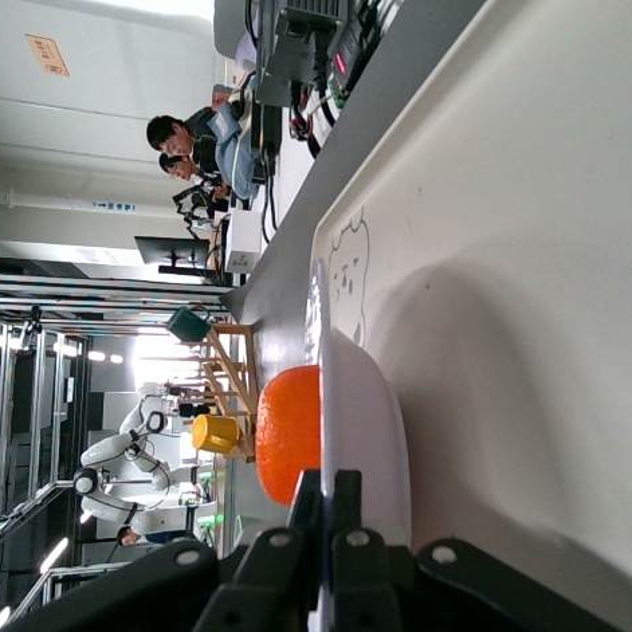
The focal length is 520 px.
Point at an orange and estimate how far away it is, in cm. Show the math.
Location: (289, 403)
Edge pixels: (287, 369), (287, 503)
Size in pixels = 503 - 369 = 134 px
True size ≈ 6.0 cm
Depth = focal length × true size / size in pixels = 520 × 6.0 / 134 = 23.3 cm
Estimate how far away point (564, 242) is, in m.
0.142
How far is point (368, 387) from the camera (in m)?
0.200
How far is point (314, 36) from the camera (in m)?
0.451
